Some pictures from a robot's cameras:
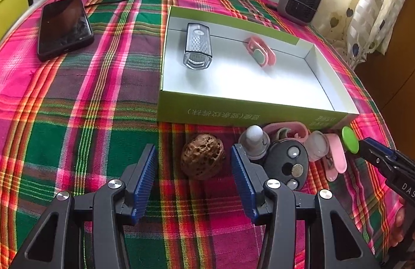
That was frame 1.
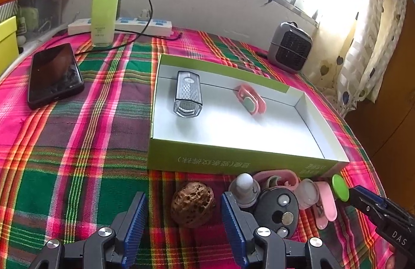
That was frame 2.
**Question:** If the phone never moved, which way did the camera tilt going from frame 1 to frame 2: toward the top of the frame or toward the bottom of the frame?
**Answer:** toward the top of the frame

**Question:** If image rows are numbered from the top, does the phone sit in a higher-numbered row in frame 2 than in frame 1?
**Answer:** yes

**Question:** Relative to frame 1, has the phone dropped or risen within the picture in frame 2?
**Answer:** dropped

